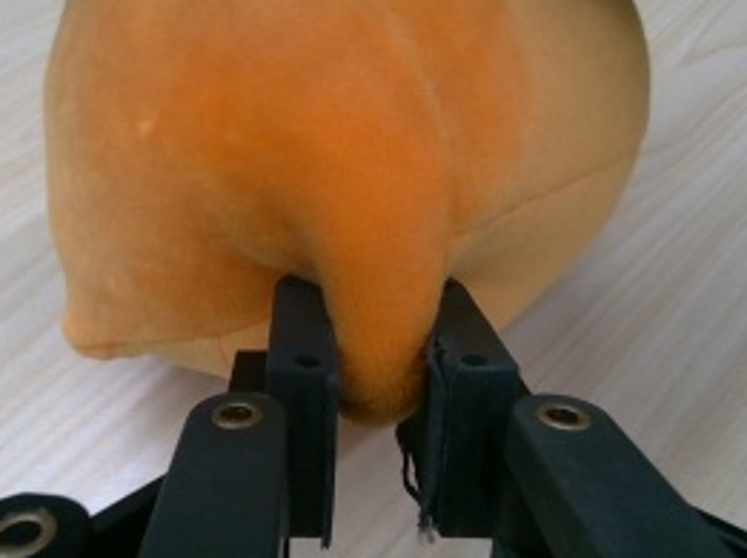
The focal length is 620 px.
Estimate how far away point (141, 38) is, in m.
0.08
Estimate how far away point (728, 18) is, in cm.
26.5
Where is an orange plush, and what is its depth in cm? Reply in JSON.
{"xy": [347, 113], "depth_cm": 7.1}
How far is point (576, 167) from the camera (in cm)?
9.2
